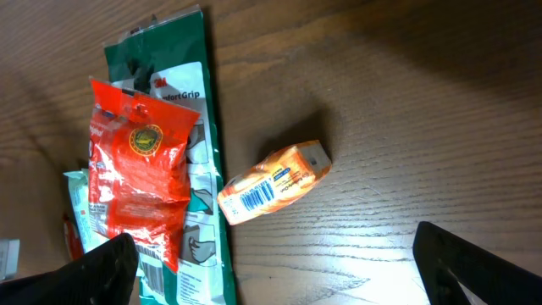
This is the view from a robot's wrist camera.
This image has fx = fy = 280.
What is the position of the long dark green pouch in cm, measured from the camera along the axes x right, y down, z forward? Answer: (-10.4, -8.8, 25.4)
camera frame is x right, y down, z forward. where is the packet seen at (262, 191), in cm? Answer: (-0.4, 2.6, 17.8)
